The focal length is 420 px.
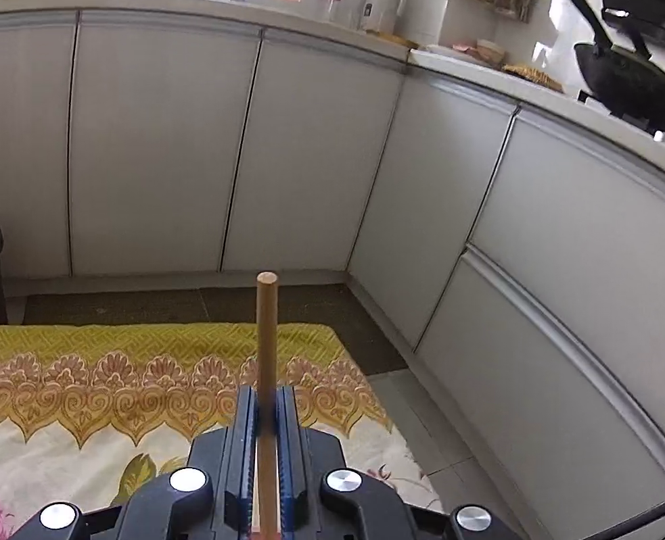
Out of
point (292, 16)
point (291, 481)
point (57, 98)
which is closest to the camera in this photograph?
point (291, 481)

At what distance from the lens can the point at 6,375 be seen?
361 mm

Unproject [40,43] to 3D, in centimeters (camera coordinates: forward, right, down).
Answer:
(59.9, -56.2, -48.0)

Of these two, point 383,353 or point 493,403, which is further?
point 383,353

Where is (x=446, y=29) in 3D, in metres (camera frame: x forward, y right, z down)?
(1.249, 0.424, -0.837)

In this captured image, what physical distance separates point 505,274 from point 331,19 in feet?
3.620

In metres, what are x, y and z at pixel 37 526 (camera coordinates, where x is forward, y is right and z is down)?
(0.052, -0.053, 0.047)

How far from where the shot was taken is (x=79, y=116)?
2.381 feet

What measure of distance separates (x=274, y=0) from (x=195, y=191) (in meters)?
0.836

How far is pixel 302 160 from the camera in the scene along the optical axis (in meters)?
1.046

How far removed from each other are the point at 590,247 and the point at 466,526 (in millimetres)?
724

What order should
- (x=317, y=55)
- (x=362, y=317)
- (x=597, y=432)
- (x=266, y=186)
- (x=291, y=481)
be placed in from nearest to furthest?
1. (x=291, y=481)
2. (x=597, y=432)
3. (x=317, y=55)
4. (x=266, y=186)
5. (x=362, y=317)

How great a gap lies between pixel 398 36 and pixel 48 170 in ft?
4.138

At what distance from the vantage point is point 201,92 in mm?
834

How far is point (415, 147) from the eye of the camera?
1.026 metres

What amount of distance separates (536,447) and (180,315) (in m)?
0.903

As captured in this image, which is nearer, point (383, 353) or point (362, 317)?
point (383, 353)

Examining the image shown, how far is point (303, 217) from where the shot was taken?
1149mm

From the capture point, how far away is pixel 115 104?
2.475 ft

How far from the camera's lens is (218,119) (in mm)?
886

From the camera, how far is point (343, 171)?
44.19 inches

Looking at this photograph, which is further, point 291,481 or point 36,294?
point 36,294

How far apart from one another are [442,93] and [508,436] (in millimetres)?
789
